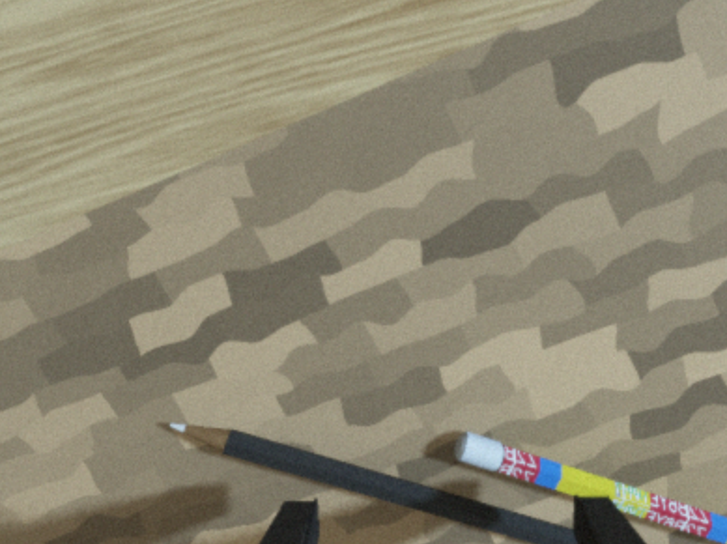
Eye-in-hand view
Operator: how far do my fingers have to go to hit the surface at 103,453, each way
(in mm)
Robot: left by 93 / up by 4 / forward by 20
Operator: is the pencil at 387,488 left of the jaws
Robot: Yes
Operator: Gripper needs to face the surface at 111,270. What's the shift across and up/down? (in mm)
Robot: left by 83 / up by 57
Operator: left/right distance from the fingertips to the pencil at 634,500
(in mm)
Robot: right by 52
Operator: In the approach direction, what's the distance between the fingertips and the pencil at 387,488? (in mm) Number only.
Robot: 15
